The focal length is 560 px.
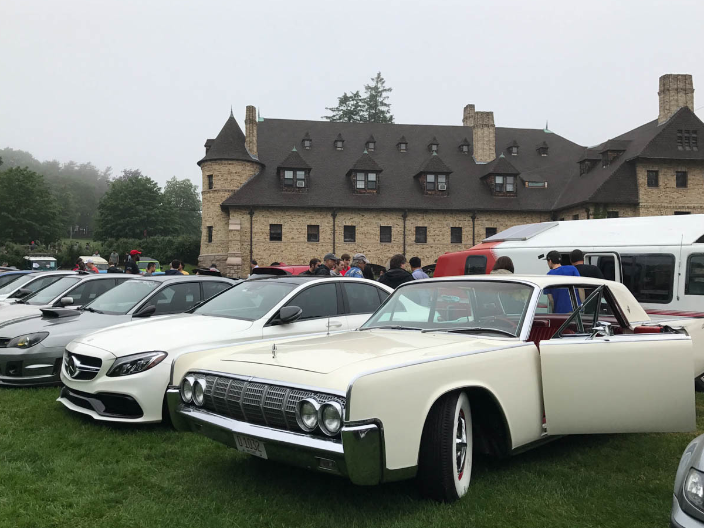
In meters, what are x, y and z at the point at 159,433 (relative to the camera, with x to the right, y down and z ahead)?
(-1.93, 1.70, 5.56)

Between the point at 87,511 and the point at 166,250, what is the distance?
46.9 m

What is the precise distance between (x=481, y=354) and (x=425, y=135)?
4216cm

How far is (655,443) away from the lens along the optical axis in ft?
17.7

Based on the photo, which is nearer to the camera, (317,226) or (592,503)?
(592,503)

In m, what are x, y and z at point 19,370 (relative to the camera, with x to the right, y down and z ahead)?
(-4.25, 1.36, 7.07)

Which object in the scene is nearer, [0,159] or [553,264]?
[553,264]

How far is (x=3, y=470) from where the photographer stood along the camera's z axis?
14.5 ft

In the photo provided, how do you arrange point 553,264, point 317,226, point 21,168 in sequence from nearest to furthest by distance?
point 553,264 < point 317,226 < point 21,168

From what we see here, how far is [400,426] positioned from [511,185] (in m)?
39.5

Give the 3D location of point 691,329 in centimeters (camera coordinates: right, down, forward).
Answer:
(337, 65, 557)

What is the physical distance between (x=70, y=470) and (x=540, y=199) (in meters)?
39.8

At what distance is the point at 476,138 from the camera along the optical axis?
142 ft

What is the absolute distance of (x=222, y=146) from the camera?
39.0 meters

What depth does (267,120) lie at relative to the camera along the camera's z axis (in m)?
43.6

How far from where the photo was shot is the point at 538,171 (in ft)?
138

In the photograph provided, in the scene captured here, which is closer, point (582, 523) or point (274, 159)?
point (582, 523)

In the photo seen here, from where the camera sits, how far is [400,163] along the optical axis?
42.2m

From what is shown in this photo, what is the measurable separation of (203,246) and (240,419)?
37.3m

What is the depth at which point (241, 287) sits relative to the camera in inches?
285

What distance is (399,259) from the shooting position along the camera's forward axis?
32.7 feet

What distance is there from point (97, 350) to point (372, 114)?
5697 cm

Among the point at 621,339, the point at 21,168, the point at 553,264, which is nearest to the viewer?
the point at 621,339
